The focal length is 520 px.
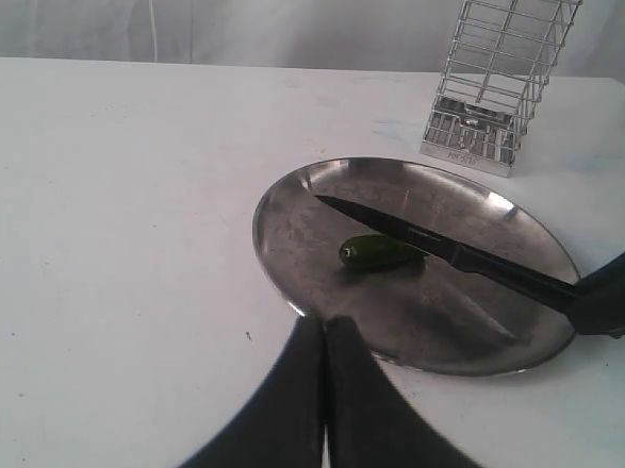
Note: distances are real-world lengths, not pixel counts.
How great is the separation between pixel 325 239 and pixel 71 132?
27.4cm

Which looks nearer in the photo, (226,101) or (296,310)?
(296,310)

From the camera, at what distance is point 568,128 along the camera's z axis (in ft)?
2.333

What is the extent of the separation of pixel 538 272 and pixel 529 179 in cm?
25.3

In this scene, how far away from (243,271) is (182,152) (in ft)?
0.581

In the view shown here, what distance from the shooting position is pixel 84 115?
53.6 centimetres

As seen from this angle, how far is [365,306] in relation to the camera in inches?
14.46

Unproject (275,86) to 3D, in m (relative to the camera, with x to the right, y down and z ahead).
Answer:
(-0.048, -0.189, 0.667)

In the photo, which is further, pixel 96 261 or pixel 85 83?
pixel 85 83

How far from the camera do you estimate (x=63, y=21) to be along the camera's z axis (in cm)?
69.3

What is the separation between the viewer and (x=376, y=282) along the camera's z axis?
0.389 meters

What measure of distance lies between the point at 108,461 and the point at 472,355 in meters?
0.221

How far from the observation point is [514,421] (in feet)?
1.020

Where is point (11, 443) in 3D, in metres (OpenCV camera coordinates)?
(-0.144, 0.100, 0.259)

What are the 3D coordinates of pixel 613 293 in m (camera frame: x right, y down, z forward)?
(0.173, 0.034, 0.303)

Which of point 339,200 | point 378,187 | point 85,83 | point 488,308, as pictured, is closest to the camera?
point 488,308

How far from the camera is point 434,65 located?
0.854 metres

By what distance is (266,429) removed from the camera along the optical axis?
7.5cm

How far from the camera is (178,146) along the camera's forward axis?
0.510 metres

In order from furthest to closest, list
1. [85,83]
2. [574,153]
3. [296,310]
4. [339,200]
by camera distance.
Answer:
[574,153] → [85,83] → [339,200] → [296,310]

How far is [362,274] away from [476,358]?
9.9cm

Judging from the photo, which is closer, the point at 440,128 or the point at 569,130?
the point at 440,128

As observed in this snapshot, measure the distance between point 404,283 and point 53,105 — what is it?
404mm
